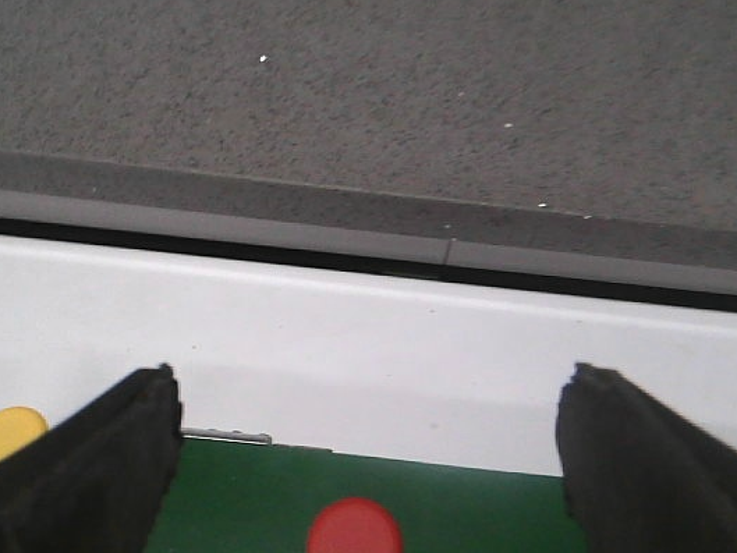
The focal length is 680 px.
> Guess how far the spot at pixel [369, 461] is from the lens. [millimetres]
366 mm.
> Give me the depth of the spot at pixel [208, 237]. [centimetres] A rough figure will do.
52 cm.
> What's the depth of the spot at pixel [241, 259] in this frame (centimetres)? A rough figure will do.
53 cm.
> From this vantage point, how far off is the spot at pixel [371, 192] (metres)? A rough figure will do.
0.45 m.
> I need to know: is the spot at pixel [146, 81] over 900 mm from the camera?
No.
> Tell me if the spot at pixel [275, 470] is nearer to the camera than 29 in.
Yes.
